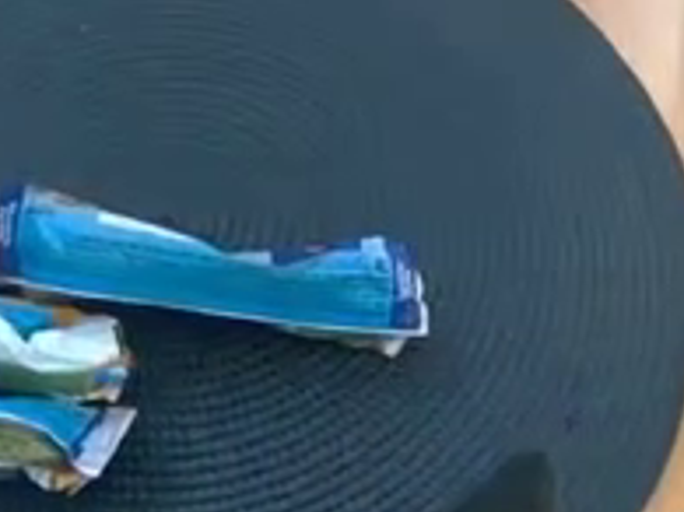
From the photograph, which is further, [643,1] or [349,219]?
[643,1]

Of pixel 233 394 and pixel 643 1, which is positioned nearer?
pixel 233 394

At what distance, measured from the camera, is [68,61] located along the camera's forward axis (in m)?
0.45

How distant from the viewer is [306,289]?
1.218 ft

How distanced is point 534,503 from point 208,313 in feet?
0.99

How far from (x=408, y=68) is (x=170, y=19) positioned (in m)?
0.09

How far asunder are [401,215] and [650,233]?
0.310 ft

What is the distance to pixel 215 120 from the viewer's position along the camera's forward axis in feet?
1.43

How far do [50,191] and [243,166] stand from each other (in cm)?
6.5

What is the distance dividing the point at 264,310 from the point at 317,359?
0.03m

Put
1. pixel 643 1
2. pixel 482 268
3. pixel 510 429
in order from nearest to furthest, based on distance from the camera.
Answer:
1. pixel 510 429
2. pixel 482 268
3. pixel 643 1

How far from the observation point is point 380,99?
447mm

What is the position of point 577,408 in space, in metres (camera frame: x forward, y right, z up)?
(0.377, 0.080, -0.052)

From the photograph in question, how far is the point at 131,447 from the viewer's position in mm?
362

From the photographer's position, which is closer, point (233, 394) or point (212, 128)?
point (233, 394)

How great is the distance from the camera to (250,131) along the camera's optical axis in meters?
0.43

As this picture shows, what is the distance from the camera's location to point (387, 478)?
14.21 inches

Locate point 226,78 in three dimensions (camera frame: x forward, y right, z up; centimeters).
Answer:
(44.8, -4.1, 6.6)

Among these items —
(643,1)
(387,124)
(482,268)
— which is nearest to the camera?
(482,268)

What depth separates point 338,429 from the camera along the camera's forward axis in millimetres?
369

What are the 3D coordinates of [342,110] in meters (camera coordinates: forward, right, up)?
(0.443, 0.002, 0.055)

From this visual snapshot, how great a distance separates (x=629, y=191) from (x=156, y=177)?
0.17m

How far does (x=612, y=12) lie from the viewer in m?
0.49
